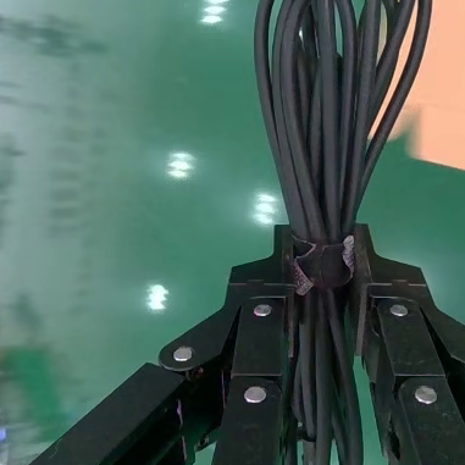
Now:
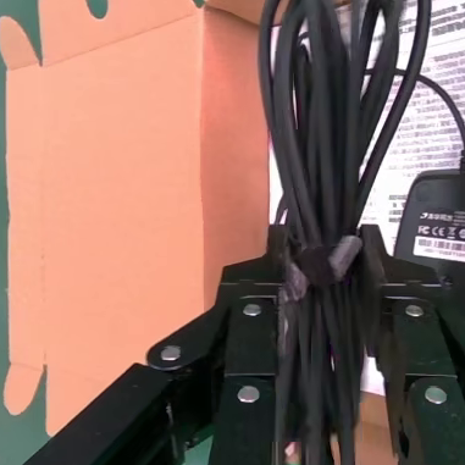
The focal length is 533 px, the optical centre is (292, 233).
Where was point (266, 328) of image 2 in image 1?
on the gripper
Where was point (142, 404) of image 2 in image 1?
on the gripper
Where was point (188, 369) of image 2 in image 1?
on the gripper
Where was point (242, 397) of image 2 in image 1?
on the gripper
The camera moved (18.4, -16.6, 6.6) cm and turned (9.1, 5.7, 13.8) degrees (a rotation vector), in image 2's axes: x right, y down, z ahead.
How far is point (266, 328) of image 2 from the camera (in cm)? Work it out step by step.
Match in image 1: it moves with the camera, so can't triangulate
Depth by eye ≈ 11.5 cm
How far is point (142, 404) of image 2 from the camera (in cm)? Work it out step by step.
Match in image 1: it moves with the camera, so can't triangulate
Depth by eye ≈ 9.4 cm
